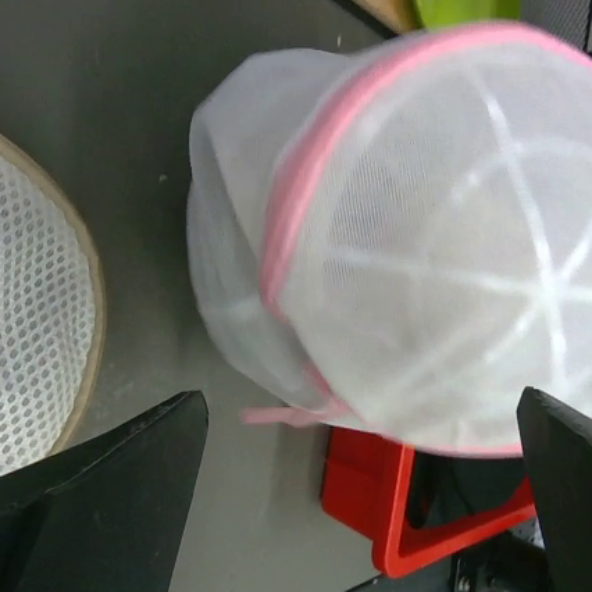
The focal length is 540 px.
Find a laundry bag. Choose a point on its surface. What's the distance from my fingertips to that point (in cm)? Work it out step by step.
Where the fingertips would meet: pixel (359, 404), depth: about 14.9 cm
Laundry bag: pixel (446, 221), depth: about 16.2 cm
Ahead = object depth - fingertip depth = 16.2 - 14.9 = 1.3 cm
Right of the fingertips: about 2.6 cm
Down from the fingertips: about -5.3 cm
Straight-line distance = sqrt(ahead^2 + right^2 + down^2) = sqrt(1.3^2 + 2.6^2 + (-5.3)^2) = 6.0 cm
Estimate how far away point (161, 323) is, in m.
0.287
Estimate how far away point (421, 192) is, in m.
0.161
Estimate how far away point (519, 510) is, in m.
0.488
